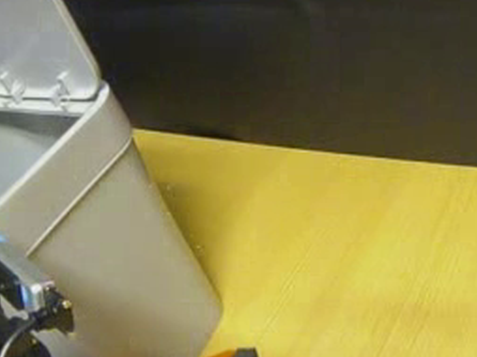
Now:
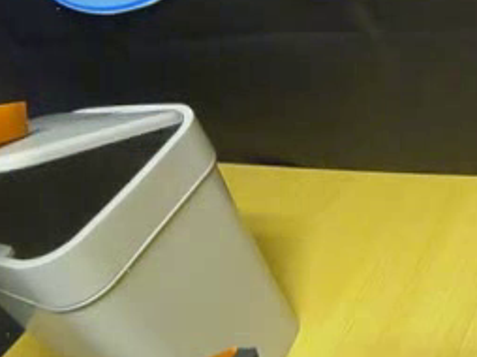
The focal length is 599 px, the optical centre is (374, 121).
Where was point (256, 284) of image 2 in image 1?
[178, 266]
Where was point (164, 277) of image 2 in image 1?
[73, 265]
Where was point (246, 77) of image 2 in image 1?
[176, 50]
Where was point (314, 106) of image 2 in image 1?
[249, 83]
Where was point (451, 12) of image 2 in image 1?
out of view
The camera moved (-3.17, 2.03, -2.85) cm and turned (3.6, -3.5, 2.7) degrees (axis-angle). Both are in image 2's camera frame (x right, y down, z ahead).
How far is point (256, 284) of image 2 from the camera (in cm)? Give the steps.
In image 1: (178, 266)
Lens distortion: too large to triangulate
Depth ≈ 53.4 cm
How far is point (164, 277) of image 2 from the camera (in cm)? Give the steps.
In image 1: (73, 265)
Lens distortion: too large to triangulate
Depth ≈ 42.7 cm
